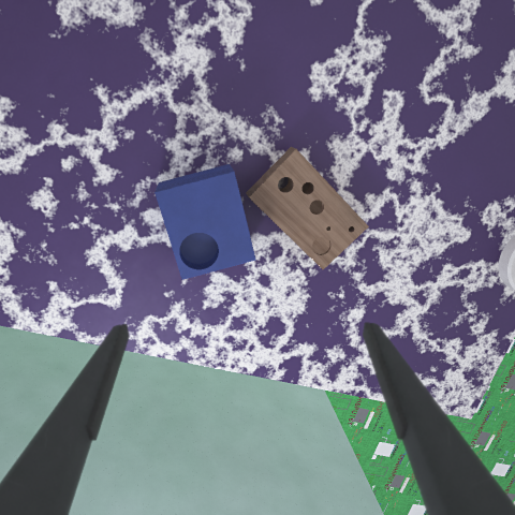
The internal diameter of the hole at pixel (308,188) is 1.4 cm.
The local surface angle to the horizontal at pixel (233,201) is 0 degrees.
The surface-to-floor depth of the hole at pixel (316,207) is 0.9 cm.
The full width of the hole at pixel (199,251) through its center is 4.0 cm.
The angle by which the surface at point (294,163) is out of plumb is 90 degrees.
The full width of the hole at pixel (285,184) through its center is 1.7 cm.
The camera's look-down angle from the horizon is 69 degrees.
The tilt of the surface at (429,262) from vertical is 90 degrees.
